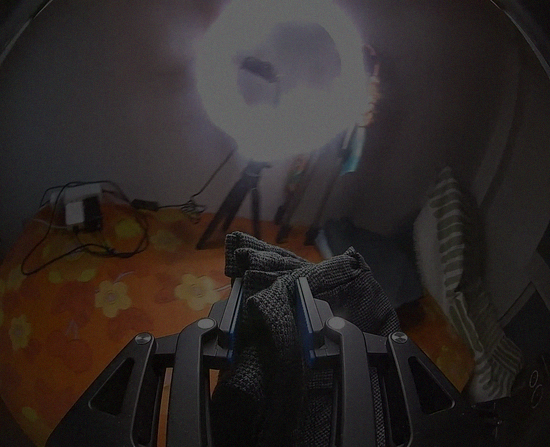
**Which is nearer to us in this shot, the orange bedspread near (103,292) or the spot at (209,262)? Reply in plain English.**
Of the two, the orange bedspread near (103,292) and the spot at (209,262), the one nearest the camera is the orange bedspread near (103,292).

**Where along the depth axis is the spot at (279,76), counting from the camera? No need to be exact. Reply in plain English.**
Measured from the camera, the spot at (279,76) is 0.33 m away.

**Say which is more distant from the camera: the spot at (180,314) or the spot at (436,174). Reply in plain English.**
Of the spot at (180,314) and the spot at (436,174), the one sitting further away is the spot at (436,174).

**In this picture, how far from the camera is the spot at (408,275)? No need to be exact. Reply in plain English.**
The camera sees the spot at (408,275) at a depth of 0.44 m.

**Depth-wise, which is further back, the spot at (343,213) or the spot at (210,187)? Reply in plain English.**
Between the spot at (343,213) and the spot at (210,187), the object deeper in the scene is the spot at (343,213).

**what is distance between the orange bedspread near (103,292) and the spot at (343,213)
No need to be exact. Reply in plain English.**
Measured point to point, the orange bedspread near (103,292) and the spot at (343,213) are 0.63 m apart.

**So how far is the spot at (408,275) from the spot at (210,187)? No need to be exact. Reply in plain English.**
The vector from the spot at (408,275) to the spot at (210,187) has a length of 0.53 m.

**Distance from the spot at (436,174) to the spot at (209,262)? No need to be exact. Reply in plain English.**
The spot at (209,262) and the spot at (436,174) are 0.85 m apart.

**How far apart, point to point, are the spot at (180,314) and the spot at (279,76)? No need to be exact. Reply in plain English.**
The spot at (279,76) lies at a distance from the spot at (180,314) of about 0.45 m.

